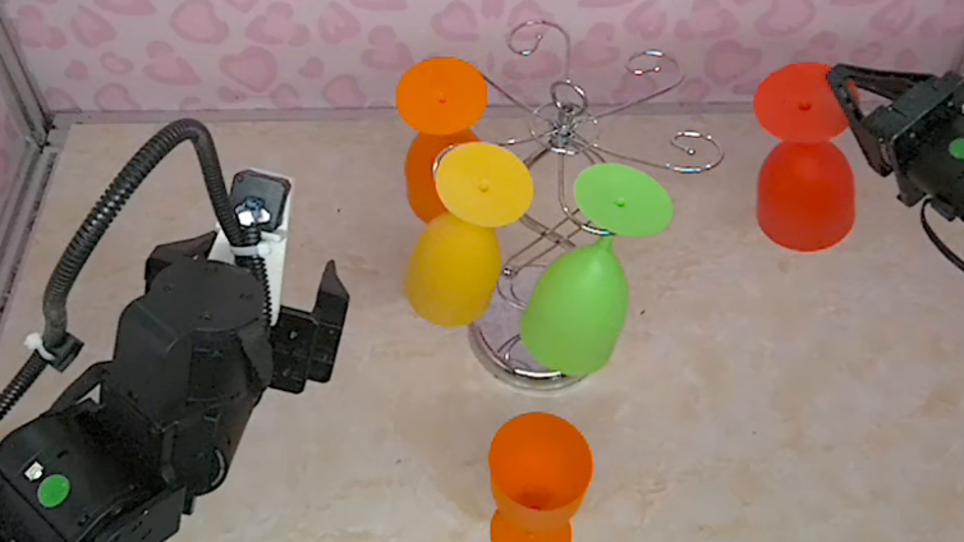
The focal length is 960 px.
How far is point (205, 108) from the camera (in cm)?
126.1
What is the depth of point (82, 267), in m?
0.415
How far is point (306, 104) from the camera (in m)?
1.254
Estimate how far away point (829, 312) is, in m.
1.042
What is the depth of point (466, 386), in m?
0.983
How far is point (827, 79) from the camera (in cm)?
73.2
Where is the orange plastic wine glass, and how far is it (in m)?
(537, 456), 0.776 m
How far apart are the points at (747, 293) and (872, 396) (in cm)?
16.3
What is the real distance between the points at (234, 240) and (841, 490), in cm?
67.7
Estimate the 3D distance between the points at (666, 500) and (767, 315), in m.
0.251
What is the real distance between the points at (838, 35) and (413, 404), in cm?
68.8
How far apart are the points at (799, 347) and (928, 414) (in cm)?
13.6
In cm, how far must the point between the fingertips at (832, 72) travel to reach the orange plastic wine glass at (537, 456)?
38.1
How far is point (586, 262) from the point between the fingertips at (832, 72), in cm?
23.8
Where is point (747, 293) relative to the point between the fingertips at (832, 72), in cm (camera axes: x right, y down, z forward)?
3.8, 20.3, 32.6
